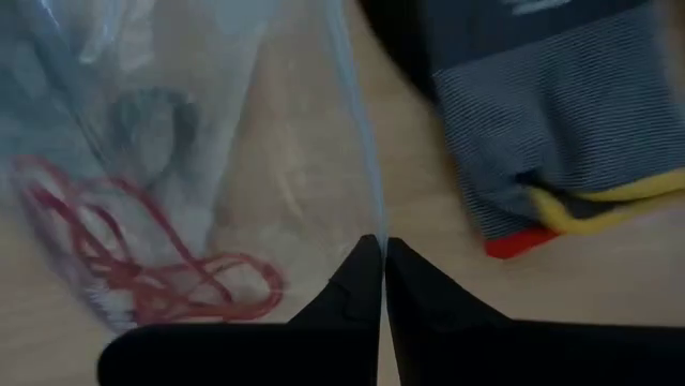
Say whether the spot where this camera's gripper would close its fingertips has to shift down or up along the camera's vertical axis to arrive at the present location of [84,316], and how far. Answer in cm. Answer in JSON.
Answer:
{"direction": "down", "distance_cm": 3.9}

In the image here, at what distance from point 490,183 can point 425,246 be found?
0.124ft

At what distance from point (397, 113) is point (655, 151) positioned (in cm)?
8.8

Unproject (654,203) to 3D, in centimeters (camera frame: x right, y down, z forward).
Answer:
(10.3, 0.3, 11.5)

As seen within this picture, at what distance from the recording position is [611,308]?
0.135 meters

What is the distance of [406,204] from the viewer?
0.143 metres

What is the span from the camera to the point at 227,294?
156 mm

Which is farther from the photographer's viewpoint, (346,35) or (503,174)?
(346,35)

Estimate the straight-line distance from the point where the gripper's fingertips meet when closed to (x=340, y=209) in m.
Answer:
0.046

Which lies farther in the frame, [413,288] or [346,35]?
[346,35]

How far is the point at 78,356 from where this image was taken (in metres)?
0.162

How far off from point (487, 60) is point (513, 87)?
0.043 ft

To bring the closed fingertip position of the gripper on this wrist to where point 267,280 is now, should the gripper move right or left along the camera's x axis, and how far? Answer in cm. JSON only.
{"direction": "left", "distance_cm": 4.6}

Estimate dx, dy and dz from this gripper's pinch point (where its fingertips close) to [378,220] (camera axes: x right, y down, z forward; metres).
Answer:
(0.003, -0.008, 0.037)

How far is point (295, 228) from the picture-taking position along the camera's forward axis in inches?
6.06

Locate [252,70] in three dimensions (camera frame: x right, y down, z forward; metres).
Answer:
(-0.041, -0.054, 0.150)

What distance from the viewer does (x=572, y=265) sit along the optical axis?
13.6 centimetres

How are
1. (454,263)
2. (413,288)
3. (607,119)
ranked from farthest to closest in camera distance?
(454,263) > (607,119) > (413,288)

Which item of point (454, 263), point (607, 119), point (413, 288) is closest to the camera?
point (413, 288)

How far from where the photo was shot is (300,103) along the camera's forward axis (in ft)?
0.498

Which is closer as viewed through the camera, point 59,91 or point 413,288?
point 413,288

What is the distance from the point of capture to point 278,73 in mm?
151

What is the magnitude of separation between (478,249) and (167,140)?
0.140 metres

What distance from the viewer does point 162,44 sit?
0.485 feet

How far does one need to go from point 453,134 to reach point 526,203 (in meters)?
0.034

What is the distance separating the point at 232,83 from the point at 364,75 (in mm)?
57

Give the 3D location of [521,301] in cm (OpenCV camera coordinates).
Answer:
(7.1, 4.3, 13.9)
